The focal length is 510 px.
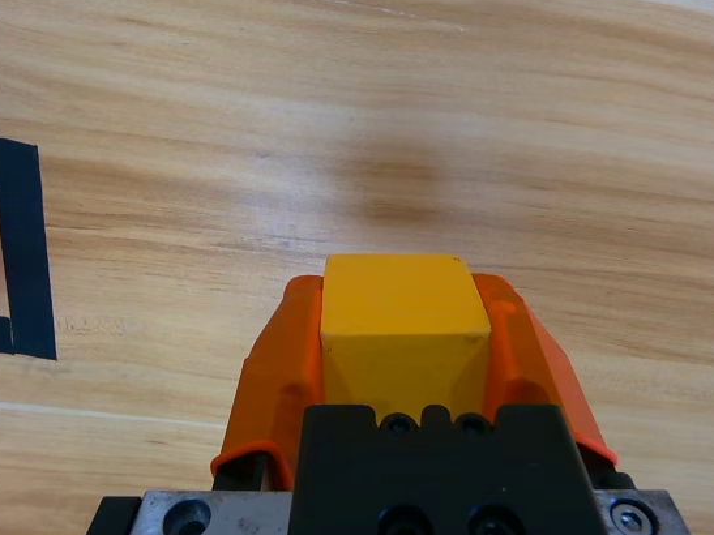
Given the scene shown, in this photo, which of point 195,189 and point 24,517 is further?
point 24,517

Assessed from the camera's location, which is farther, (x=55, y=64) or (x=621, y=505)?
(x=55, y=64)

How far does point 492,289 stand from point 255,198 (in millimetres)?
123

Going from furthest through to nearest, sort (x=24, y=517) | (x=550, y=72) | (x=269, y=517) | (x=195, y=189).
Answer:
(x=24, y=517), (x=195, y=189), (x=550, y=72), (x=269, y=517)

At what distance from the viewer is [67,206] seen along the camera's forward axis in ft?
0.734

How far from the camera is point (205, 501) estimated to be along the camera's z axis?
0.080m

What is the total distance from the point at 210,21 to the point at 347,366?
15.0cm

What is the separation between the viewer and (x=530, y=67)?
198 mm

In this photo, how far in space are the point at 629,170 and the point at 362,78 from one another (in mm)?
119

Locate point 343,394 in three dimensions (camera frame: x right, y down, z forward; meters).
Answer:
(-0.003, 0.031, 0.124)

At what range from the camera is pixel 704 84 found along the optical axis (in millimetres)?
198

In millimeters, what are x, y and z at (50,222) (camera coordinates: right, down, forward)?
(-134, -20, 226)

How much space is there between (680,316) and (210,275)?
22.0cm

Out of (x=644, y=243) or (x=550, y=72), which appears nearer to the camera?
(x=550, y=72)

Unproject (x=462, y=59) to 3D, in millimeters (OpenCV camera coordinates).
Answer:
(41, -81, 198)

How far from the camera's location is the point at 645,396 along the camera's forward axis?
0.820ft

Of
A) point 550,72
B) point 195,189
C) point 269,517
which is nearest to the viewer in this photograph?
point 269,517

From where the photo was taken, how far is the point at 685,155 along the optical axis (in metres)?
0.208

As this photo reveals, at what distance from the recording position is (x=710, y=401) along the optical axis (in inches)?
9.86

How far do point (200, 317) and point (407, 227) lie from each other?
4.12 inches

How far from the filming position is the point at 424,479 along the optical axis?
0.071m

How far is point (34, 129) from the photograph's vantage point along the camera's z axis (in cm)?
21.3

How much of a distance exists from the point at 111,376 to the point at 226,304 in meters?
0.071
